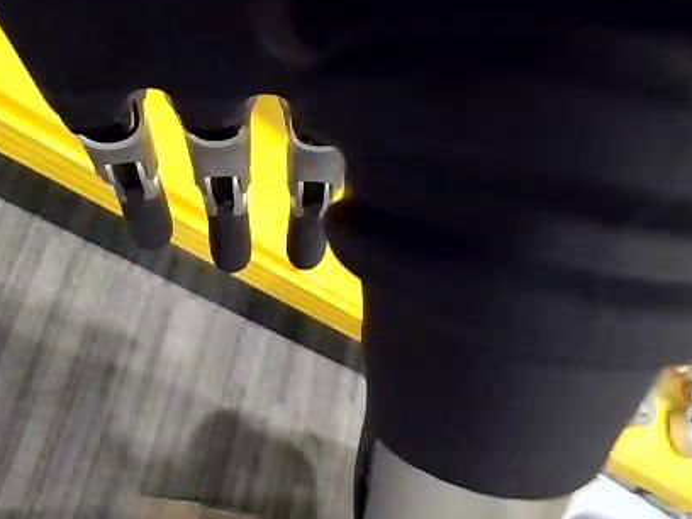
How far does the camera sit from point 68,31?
78mm

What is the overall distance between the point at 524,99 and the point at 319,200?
0.108m

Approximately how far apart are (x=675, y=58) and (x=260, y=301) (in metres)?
0.690

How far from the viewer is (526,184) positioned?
5.6 centimetres

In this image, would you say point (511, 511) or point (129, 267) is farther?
point (129, 267)

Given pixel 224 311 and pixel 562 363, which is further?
pixel 224 311

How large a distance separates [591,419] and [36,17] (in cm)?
9.5

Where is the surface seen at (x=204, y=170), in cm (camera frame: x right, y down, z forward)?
(-4.3, -2.6, 15.7)

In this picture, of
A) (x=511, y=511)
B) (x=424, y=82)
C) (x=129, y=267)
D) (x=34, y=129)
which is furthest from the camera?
(x=129, y=267)

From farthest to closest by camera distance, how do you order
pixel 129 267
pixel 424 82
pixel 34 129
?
pixel 129 267, pixel 34 129, pixel 424 82

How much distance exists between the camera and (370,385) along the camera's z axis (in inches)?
3.34

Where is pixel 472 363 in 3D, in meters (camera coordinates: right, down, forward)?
(0.017, 0.014, 0.066)

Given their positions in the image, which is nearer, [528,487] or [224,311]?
[528,487]

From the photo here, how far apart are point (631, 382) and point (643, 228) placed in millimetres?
22

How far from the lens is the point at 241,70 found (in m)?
0.079

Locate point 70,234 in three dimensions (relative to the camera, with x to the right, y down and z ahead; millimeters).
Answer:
(-322, -27, 598)

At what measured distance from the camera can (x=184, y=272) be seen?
0.664 metres

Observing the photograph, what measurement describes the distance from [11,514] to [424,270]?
59.1cm

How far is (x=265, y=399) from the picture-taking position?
2.198 feet

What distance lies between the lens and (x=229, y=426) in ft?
2.063

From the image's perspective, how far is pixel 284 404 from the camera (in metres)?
0.685

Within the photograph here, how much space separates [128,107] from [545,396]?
0.344 feet

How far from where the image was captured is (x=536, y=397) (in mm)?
66
